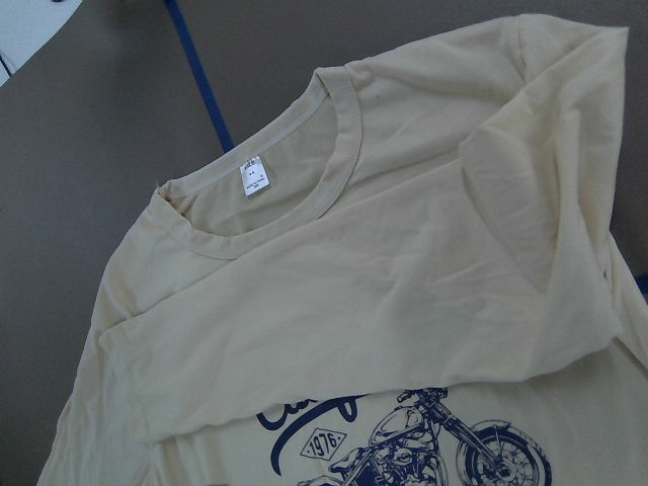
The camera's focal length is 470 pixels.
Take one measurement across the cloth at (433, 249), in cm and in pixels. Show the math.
Actual span ≈ 36.7 cm
Edge pixels: (115, 251), (617, 249)
Span in pixels = √((617 - 115)² + (251 - 249)²) = 502 px
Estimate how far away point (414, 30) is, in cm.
30.6
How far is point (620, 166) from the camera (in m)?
0.257
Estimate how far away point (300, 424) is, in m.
0.334
